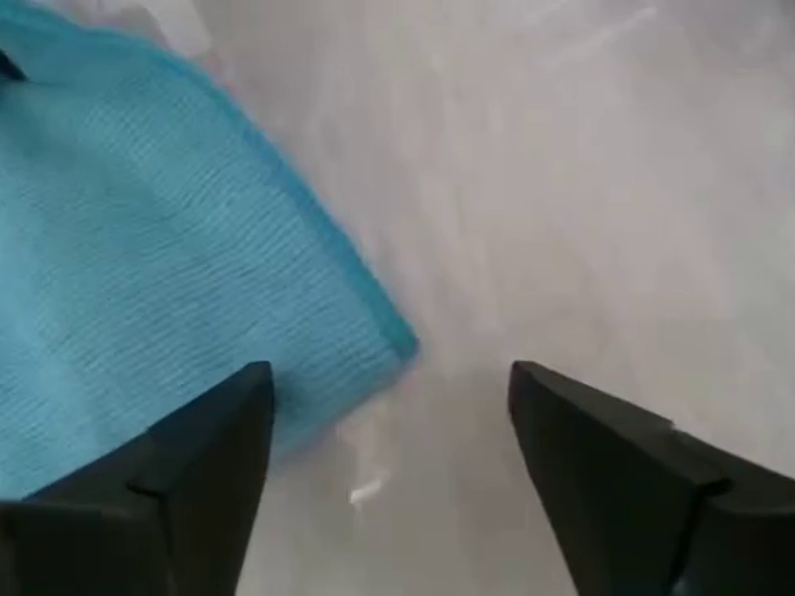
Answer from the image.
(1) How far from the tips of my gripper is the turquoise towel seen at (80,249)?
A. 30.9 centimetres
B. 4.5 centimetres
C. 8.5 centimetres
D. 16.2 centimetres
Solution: C.
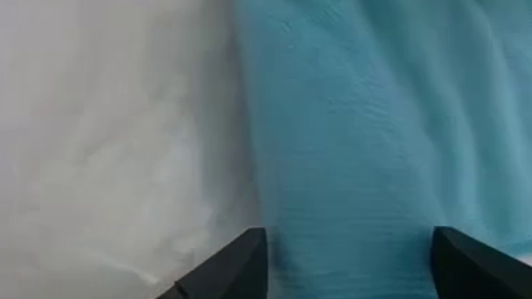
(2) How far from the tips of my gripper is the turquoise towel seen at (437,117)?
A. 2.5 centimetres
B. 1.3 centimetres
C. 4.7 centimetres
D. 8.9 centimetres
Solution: D.
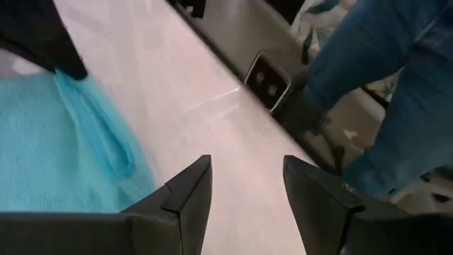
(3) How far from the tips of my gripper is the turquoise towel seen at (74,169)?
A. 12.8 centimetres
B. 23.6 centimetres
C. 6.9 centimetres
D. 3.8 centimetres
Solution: A.
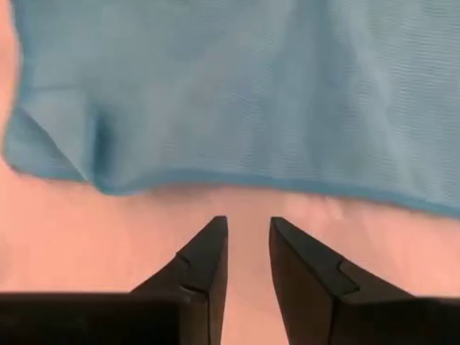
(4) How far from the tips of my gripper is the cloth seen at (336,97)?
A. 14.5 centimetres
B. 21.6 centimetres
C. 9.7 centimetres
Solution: C.
